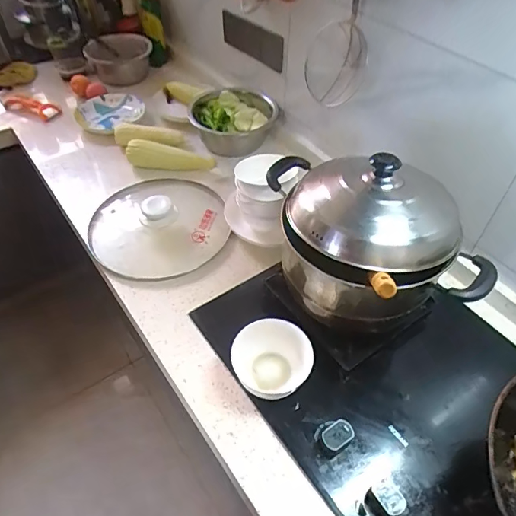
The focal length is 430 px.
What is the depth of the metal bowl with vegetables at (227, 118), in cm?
126.7
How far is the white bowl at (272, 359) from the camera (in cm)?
70.9
